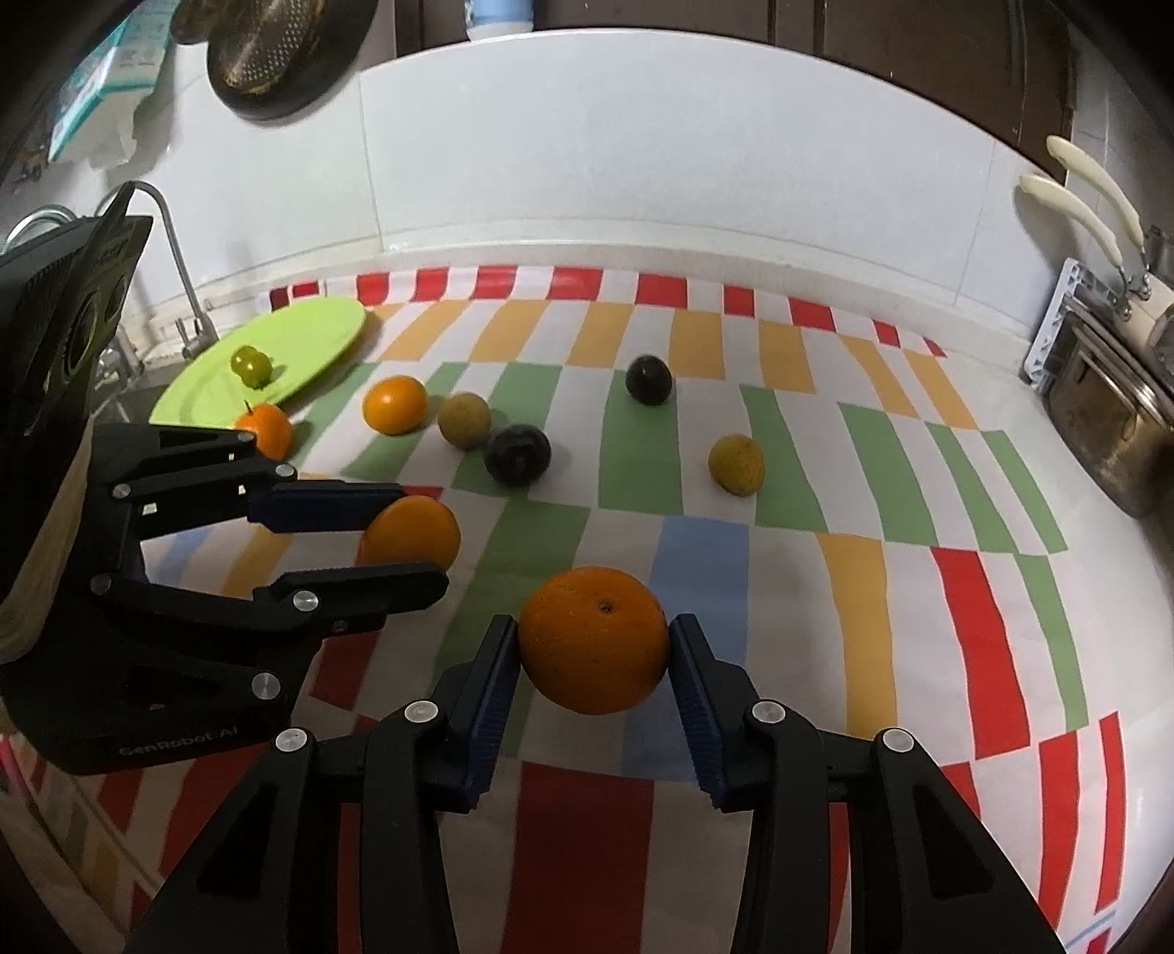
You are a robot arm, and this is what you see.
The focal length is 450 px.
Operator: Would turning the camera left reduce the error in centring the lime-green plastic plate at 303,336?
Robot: Yes.
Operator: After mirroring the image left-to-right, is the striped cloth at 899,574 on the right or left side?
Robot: Left.
